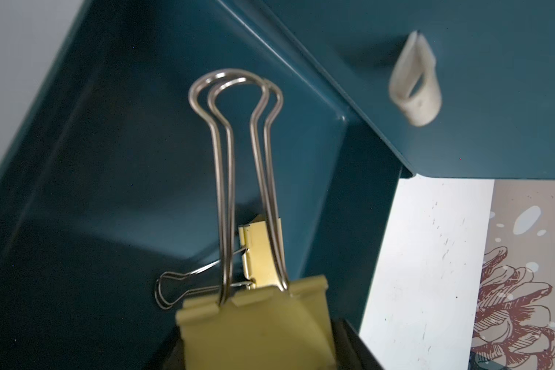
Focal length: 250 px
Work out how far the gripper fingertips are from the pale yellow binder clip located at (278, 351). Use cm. 1.8
